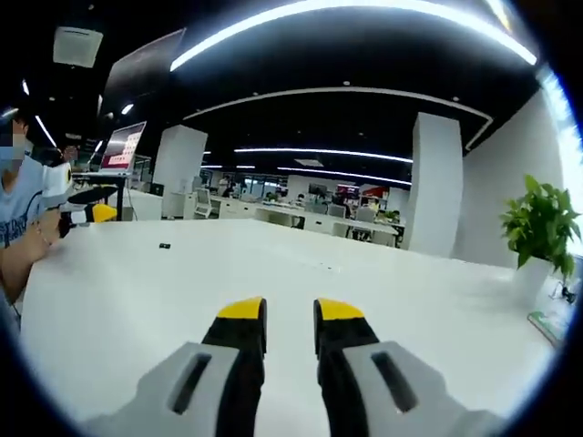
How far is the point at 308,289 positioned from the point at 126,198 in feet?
6.704

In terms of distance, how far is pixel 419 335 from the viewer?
0.183 meters

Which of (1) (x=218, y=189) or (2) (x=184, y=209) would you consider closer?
(2) (x=184, y=209)

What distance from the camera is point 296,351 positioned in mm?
163

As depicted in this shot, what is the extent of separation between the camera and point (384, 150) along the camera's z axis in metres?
3.662

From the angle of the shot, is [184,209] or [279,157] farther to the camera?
[279,157]

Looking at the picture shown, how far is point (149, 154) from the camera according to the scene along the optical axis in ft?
13.705

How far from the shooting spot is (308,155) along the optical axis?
13.927 ft

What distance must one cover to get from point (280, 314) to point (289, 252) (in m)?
0.330

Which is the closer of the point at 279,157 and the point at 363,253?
the point at 363,253

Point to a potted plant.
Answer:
[542, 228]

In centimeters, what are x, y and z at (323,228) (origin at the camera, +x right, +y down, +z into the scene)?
(40.7, 13.9, 237.2)

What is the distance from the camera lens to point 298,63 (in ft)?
5.671

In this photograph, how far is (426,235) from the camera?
6.257ft

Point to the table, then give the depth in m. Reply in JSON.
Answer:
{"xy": [273, 273], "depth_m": 0.382}

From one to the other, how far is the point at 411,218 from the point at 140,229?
2.675m

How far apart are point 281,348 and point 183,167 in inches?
188.95

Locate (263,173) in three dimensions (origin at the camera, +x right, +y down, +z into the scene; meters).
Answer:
(-0.637, -1.015, 4.396)

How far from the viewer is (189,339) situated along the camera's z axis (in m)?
0.147
